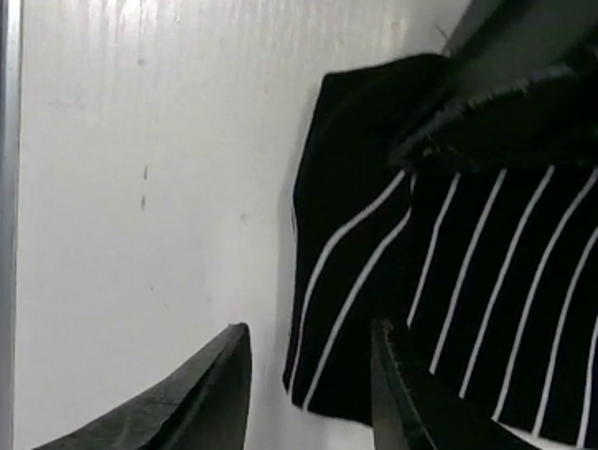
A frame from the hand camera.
I'd like to know the distance between the surface at (597,0) and the surface at (310,65).
Answer: 89 mm.
Measure the straight-line distance from the surface at (109,305) to the surface at (582,239).
Answer: 134 mm.
Range to the surface at (511,297)?
Answer: 181 mm.
What's the spatial distance between the surface at (188,332) and the surface at (33,305)?
Answer: 43 mm.
How far back from the lens is the surface at (188,332)?
Answer: 185 mm.
Is the surface at (582,239) nearer the camera than the surface at (597,0) is?
Answer: No.
What's the z-distance of the surface at (109,305) from the camera?
Answer: 182 mm.
Find the depth of the surface at (310,65).
Answer: 175 mm.
